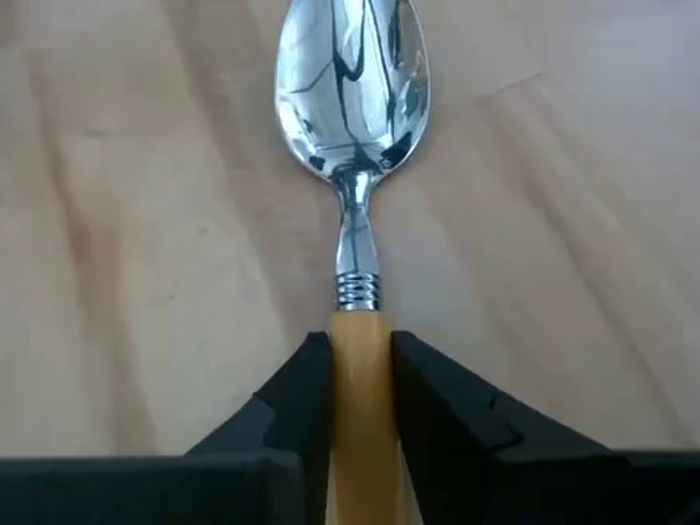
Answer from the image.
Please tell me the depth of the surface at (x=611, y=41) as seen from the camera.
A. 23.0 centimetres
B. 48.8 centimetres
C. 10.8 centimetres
C. 10.8 centimetres
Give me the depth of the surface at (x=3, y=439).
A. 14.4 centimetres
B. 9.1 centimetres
B. 9.1 centimetres
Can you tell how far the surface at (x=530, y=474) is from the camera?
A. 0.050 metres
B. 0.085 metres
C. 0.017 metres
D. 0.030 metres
A. 0.050 metres
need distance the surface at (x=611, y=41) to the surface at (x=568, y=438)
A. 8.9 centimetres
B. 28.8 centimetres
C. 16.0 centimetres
A. 8.9 centimetres
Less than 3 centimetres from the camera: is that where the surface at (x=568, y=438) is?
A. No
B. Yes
A. No
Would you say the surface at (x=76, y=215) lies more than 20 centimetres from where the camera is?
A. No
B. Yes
A. No
